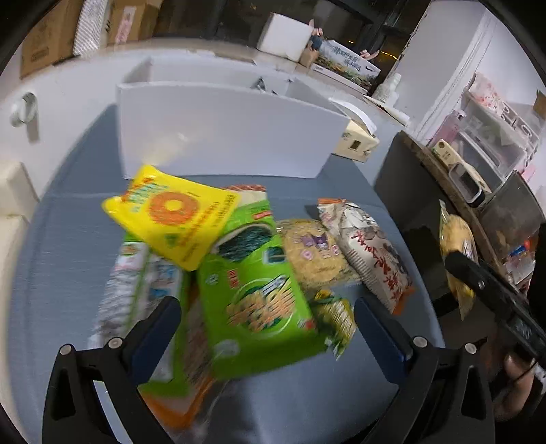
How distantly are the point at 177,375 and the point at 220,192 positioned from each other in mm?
163

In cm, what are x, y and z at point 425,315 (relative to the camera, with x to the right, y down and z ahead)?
(24.7, 12.5, 24.6)

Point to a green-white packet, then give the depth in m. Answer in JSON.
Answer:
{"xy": [136, 283], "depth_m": 0.130}

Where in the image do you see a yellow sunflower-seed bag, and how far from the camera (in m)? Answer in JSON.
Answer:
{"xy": [174, 214], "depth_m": 0.170}

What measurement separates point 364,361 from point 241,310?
151mm

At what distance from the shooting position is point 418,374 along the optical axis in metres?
0.045

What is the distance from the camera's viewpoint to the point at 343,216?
0.239m

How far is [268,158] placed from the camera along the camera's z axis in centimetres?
26.3

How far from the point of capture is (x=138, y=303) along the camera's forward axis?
0.397ft

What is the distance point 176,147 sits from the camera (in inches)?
7.89

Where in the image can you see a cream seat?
(13,191)

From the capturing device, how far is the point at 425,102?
18.87 inches

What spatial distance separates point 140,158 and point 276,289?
0.659 feet

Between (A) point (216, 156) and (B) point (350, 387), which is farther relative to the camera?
(A) point (216, 156)

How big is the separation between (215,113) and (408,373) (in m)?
0.243

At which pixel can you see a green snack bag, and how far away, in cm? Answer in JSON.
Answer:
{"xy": [252, 301], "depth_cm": 14.1}

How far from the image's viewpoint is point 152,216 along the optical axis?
163 mm

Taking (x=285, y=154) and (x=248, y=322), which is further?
(x=285, y=154)

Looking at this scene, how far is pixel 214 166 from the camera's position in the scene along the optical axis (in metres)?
0.246

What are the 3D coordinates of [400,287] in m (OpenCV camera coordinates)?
(0.153, 0.059, 0.205)

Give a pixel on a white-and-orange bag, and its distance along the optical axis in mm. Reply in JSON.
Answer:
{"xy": [371, 249], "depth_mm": 221}

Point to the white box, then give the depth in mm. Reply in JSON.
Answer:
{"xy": [221, 140], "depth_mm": 215}

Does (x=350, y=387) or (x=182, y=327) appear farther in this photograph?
(x=350, y=387)
